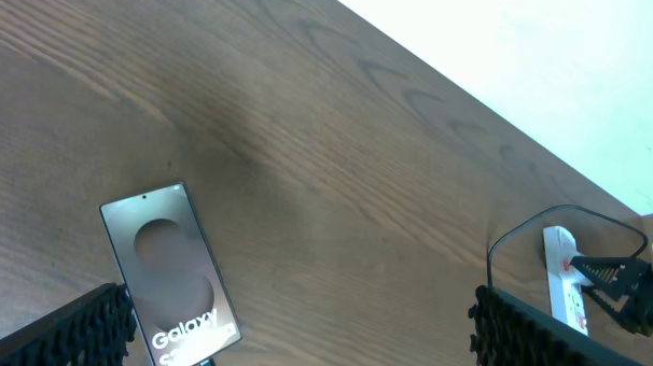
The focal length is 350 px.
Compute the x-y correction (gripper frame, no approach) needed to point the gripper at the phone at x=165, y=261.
13.1 cm left, then 13.2 cm down
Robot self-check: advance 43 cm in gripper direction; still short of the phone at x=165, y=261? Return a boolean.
false
